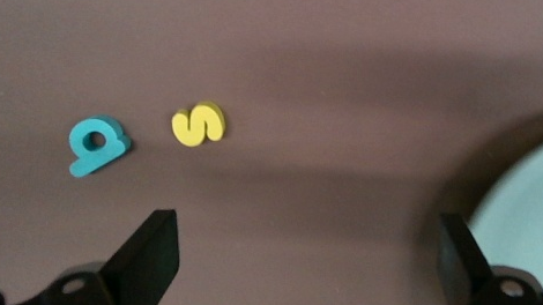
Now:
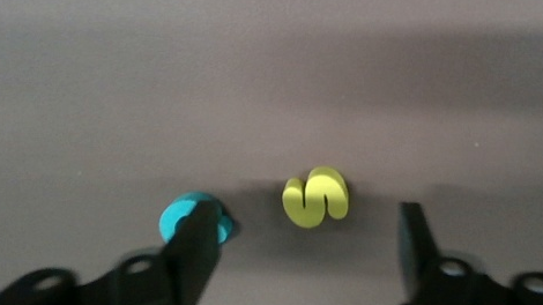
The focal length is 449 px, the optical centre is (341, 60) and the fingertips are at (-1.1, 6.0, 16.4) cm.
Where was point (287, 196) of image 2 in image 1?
[175, 120]
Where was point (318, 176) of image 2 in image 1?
[202, 107]
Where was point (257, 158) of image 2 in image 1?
[154, 90]
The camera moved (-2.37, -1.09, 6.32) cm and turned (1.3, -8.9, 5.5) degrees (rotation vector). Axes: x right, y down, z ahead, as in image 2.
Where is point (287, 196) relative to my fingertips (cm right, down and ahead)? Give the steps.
In image 1: (175, 120)
Lens distortion: small
With the camera's turn undone = (175, 120) rotated by (-1.3, 8.9, -5.5) degrees = (257, 139)
Shift in y = 139 − 196 = -57 px
Pixels from centre = 139 − 60 = 79 px
Depth = (focal length × move down − pixels from centre × move ahead) / shift = (449 × (-1.09) − 79 × 6.32) / (-57) = (-489.41 − 499.28) / (-57) = -988.69 / (-57) = 17.3 cm
Right of the camera = (x − centre x) × depth / focal length = (287 − 341) × 17.3 / 449 = -2.1 cm
Down from the camera = (y − centre y) × depth / focal length = (196 − 60) × 17.3 / 449 = 5.2 cm
From the fingertips = (right, down, depth) − fingertips = (-2.1, 5.2, 17.3) − (-1.1, 6.0, 16.4) = (-1.0, -0.8, 0.9) cm
Between the fingers? maybe
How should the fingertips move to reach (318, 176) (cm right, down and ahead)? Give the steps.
In image 1: (202, 107)
Lens distortion: small
With the camera's turn undone = (202, 107) rotated by (-1.3, 8.9, -5.5) degrees = (280, 125)
Shift in y = 125 − 176 = -51 px
Pixels from centre = 125 − 60 = 65 px
Depth = (focal length × move down − pixels from centre × move ahead) / shift = (449 × (-1.09) − 65 × 6.32) / (-51) = (-489.41 − 410.8) / (-51) = -900.21 / (-51) = 17.7 cm
Right of the camera = (x − centre x) × depth / focal length = (318 − 341) × 17.7 / 449 = -0.9 cm
Down from the camera = (y − centre y) × depth / focal length = (176 − 60) × 17.7 / 449 = 4.6 cm
From the fingertips = (right, down, depth) − fingertips = (-0.9, 4.6, 17.7) − (-1.1, 6.0, 16.4) = (0.2, -1.4, 1.3) cm
Between the fingers? maybe
